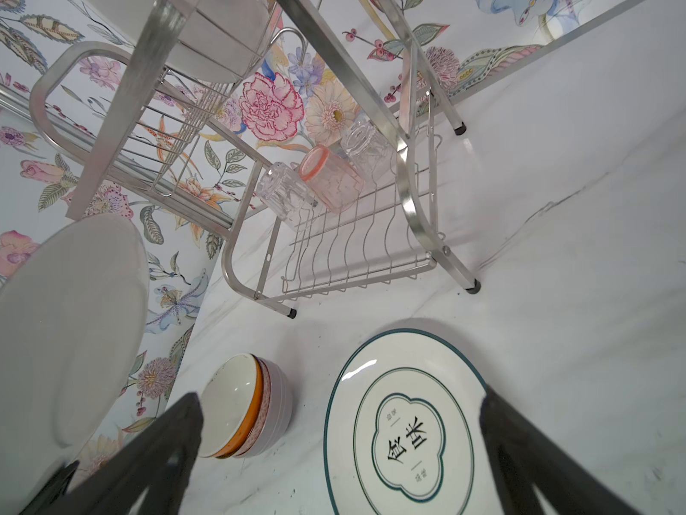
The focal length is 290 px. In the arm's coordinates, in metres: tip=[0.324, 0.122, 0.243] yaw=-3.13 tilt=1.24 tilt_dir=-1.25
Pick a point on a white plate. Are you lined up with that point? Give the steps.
White plate: pixel (404, 449)
Going straight down, the gripper lands at: (520, 449)
Error right in the image ≈ -0.105 m
Error up in the image ≈ 0.004 m
Image right, in the arm's axes = (cos(yaw), sin(yaw)) = (cos(-3.13), sin(-3.13)) = (-1.000, -0.012)
Image up, in the arm's axes = (-sin(yaw), cos(yaw)) = (0.012, -1.000)
Move = error right × image right + error up × image up = -0.105 × (-1.000, -0.012) + 0.004 × (0.012, -1.000) = (0.105, -0.003) m
Goal = tip + move = (0.324, 0.122) + (0.105, -0.003) = (0.429, 0.119) m
Distance to move = √(0.105² + (-0.003)²) = 0.105 m
Lined up (within 0.02 m)? 0.105 ≥ 0.02, so no
